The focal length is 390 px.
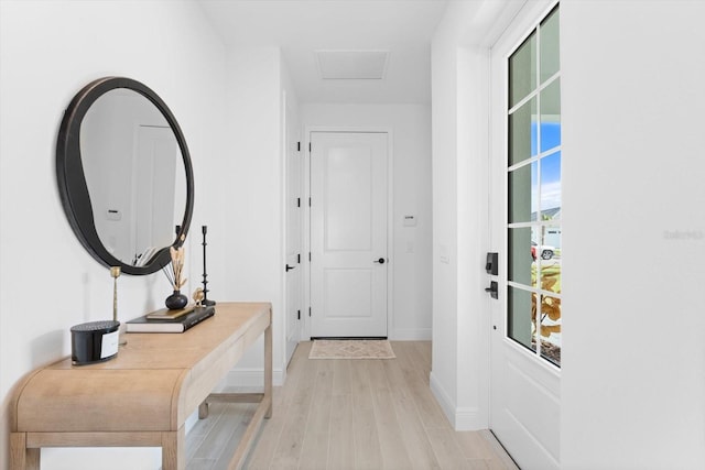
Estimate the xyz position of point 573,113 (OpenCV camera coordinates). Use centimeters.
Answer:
(64, -35, 114)

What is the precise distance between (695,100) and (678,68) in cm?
8

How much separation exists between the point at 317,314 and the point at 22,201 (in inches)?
133

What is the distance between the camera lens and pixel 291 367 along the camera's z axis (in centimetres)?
342

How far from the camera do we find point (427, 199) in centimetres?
438

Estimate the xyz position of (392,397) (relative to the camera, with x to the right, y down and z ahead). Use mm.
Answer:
(281, 1139, 2754)

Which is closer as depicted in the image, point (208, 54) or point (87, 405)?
point (87, 405)

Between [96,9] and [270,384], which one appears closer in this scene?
[96,9]

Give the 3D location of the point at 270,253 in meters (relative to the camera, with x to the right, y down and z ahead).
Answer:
(-0.63, 0.14, 3.00)

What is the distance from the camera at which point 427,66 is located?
3402 mm

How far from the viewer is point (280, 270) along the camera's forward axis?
3035 millimetres

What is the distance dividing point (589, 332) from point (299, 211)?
134 inches

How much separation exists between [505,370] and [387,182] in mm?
2677

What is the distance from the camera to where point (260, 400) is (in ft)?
8.51

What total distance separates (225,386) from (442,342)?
5.41 feet

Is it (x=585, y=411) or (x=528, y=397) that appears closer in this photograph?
(x=585, y=411)

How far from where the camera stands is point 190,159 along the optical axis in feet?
7.59

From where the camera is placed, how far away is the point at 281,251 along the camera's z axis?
3080 millimetres

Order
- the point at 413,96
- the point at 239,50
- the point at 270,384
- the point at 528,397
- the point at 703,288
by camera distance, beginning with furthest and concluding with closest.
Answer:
the point at 413,96
the point at 239,50
the point at 270,384
the point at 528,397
the point at 703,288

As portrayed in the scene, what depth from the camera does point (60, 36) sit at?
4.29 feet

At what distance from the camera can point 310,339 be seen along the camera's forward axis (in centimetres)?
430

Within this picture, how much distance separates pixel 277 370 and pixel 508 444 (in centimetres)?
168

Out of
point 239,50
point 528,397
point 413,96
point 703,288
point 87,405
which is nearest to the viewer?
point 703,288
